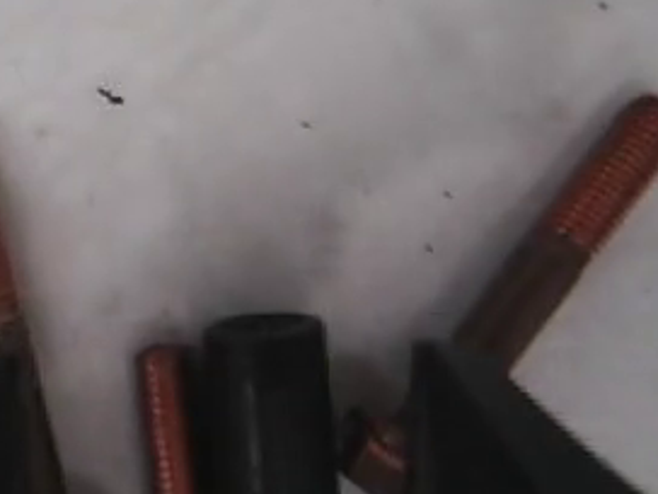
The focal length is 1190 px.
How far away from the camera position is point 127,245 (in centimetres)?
17.5

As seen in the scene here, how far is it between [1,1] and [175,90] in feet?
0.09

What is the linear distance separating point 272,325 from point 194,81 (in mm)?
38

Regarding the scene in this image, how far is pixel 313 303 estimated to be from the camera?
0.18 meters

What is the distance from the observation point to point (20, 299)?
17.2 cm

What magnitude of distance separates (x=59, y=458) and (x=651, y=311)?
0.09 m

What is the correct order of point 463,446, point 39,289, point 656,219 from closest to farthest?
point 463,446 < point 39,289 < point 656,219

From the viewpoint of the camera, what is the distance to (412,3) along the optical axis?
182 millimetres

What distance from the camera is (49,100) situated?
171 millimetres

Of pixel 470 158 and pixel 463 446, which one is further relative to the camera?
pixel 470 158

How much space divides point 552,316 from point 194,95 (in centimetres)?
6.2

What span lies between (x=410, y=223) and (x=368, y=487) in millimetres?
39

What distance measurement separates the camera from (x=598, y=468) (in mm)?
95

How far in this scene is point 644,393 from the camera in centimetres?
19.7

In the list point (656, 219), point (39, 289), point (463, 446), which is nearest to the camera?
point (463, 446)

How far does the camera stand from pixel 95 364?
176 mm

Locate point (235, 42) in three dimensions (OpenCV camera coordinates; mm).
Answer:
(-14, -31, 176)

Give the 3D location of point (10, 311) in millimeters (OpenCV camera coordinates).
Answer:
(-44, 9, 164)

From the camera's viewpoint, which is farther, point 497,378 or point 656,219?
point 656,219

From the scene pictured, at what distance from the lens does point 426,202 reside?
186 millimetres

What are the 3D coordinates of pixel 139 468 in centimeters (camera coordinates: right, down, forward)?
(-2.8, 3.2, 17.9)

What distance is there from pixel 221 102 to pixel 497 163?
4.4 centimetres
